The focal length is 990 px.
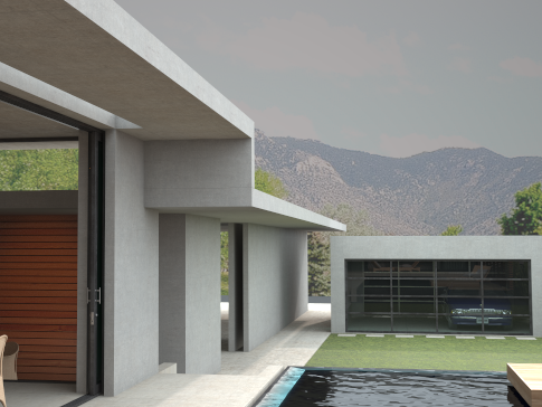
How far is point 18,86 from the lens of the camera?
8.90 meters

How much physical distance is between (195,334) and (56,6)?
11.6m

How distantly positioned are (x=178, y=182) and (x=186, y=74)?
443cm

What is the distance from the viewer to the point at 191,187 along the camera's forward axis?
13.4 m

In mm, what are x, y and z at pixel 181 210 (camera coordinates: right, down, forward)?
(-1362, 109, 14946)

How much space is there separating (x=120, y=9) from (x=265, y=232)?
19.5 m

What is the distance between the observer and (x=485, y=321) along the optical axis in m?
28.4

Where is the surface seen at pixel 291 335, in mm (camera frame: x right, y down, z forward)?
(531, 3644, 27536)

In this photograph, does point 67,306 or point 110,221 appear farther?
point 67,306

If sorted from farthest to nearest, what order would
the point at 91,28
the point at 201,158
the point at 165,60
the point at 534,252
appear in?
the point at 534,252, the point at 201,158, the point at 165,60, the point at 91,28

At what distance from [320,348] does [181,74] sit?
16177 millimetres

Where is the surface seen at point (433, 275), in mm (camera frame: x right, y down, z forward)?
(4571, 2034, 28644)

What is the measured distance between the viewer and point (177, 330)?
16.1 m

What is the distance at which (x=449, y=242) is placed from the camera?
28479mm

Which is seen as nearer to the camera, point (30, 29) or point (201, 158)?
point (30, 29)

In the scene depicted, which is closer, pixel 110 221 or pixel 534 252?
pixel 110 221

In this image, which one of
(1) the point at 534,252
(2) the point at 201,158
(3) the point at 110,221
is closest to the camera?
(3) the point at 110,221

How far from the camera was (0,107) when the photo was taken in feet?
33.3

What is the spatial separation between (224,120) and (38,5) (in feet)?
18.5

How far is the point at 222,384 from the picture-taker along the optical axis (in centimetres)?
1315

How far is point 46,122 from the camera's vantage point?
1141cm

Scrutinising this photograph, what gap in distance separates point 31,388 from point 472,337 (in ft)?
57.8

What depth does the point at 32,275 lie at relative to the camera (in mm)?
16806
